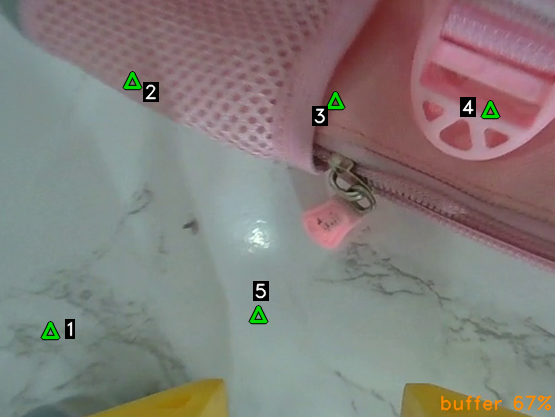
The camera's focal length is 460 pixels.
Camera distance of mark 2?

11.9 cm.

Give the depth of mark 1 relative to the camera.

19.0 cm.

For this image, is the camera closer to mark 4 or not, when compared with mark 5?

Yep.

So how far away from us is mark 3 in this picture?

10.6 cm.

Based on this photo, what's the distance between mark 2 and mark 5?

7.8 cm.

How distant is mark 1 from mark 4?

18.1 cm.

